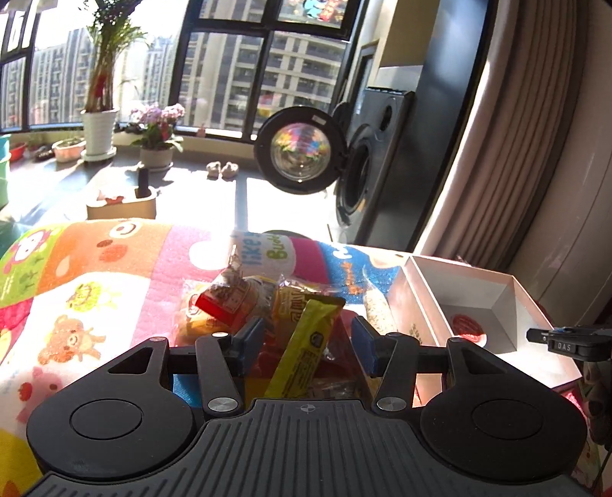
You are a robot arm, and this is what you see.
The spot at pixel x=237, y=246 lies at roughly 34 cm from the camera.
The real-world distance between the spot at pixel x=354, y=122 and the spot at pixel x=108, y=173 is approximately 172 cm.
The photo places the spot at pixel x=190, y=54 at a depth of 173 cm.
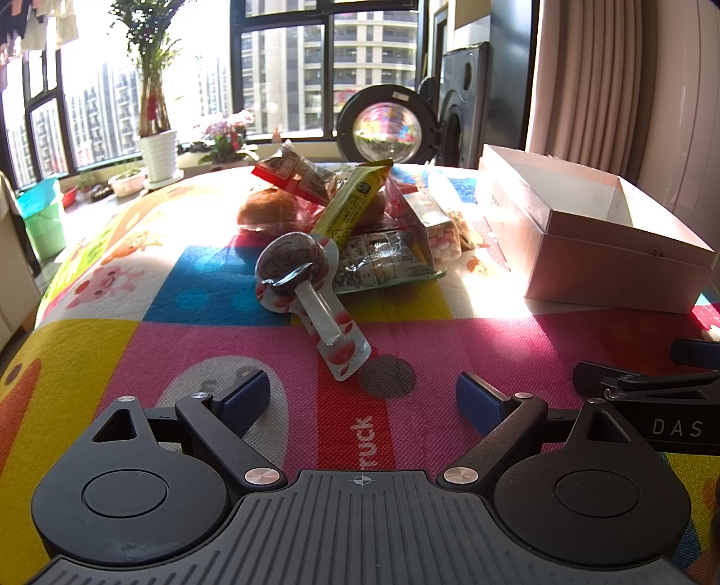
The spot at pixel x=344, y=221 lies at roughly 23 cm from the camera.
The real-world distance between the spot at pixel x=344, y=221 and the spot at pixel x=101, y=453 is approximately 21 cm.
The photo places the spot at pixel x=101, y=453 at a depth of 5 cm.
